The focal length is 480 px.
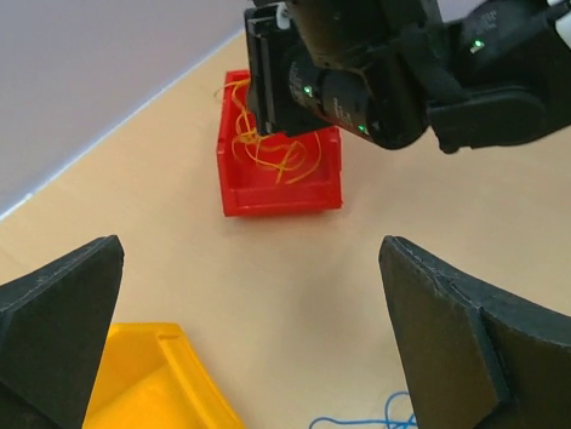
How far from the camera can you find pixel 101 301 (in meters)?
0.133

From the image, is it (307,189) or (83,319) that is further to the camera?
(307,189)

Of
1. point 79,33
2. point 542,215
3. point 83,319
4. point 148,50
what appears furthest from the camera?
point 148,50

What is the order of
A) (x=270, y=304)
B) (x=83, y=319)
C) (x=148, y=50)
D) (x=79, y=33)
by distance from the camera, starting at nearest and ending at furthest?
(x=83, y=319), (x=270, y=304), (x=79, y=33), (x=148, y=50)

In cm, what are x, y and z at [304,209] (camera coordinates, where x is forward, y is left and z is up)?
(48.0, -1.9, 0.6)

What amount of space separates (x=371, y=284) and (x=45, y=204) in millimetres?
393

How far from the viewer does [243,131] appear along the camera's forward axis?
545 mm

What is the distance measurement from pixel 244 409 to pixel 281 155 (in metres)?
0.284

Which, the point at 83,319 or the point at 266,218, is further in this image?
the point at 266,218

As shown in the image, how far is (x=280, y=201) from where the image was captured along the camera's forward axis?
0.476 m

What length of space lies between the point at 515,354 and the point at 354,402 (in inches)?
13.14

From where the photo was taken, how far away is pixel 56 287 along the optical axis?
0.105 meters

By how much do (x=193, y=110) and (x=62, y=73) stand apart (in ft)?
0.560

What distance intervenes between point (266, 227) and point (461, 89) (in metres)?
0.294

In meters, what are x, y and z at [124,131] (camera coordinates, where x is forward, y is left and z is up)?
(0.629, 0.218, 0.112)

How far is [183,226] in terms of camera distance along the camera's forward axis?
0.514m

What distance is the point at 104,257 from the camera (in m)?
0.136

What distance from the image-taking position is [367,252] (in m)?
0.469

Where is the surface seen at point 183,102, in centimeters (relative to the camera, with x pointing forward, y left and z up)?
(65.6, 14.4, 15.8)

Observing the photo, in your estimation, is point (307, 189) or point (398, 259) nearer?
point (398, 259)

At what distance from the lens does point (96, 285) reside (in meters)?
0.129

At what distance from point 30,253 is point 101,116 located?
0.205 meters

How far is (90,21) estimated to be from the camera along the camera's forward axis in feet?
1.796
